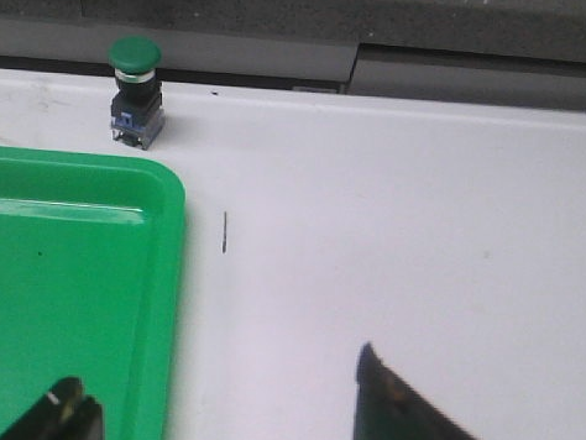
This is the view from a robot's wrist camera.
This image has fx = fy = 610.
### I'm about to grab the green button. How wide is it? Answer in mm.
35

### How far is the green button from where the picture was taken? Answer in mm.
425

